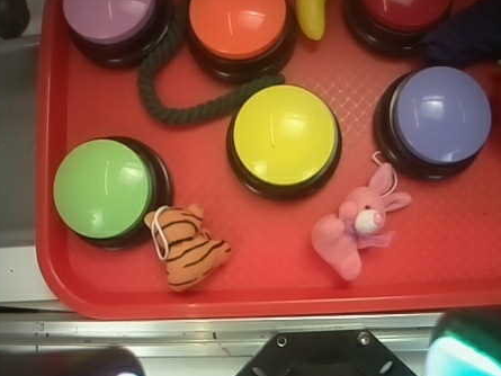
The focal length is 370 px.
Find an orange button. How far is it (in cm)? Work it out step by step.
Location: (238, 16)
Edge pixels: (189, 14), (286, 14)
Size in pixels = 286 - 189 = 97 px
Actual size ≈ 7.0 cm
Depth = focal length * actual size / size in pixels = 370 * 7.0 / 97 = 26.7 cm
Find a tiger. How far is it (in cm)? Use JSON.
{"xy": [188, 250], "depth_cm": 25.4}
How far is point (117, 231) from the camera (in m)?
0.26
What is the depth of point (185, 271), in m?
0.26
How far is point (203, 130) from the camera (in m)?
0.29
